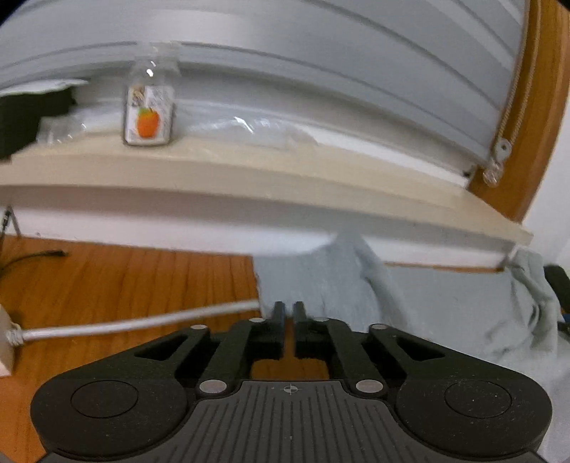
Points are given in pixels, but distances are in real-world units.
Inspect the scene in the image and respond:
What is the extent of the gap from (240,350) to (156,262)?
0.674 feet

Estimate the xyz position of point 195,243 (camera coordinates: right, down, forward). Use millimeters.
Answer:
(-102, 3, 267)

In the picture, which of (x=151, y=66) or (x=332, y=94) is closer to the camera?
(x=151, y=66)

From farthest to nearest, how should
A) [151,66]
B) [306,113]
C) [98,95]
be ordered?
[306,113], [98,95], [151,66]

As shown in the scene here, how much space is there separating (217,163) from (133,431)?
0.609ft

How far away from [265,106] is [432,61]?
23.4cm

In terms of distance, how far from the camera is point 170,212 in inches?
9.53

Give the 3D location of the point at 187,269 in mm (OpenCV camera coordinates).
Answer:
(-105, 28, 247)

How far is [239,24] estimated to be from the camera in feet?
0.631

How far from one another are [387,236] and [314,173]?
155 millimetres

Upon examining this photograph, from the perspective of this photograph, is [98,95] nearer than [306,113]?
Yes

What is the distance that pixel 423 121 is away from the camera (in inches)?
12.09

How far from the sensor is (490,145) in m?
0.357

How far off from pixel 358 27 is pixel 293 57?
0.285 feet

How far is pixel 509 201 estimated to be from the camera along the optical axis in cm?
35.1

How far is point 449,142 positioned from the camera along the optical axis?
13.36 inches

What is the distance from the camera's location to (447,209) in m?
0.270

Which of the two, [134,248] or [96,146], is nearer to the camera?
[96,146]

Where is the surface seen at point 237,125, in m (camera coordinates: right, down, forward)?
(-0.053, -0.111, 0.235)

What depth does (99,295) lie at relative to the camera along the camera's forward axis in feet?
0.611

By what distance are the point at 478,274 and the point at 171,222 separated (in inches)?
18.86

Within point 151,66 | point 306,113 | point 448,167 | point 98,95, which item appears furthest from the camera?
point 448,167

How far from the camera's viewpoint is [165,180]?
18.7 centimetres
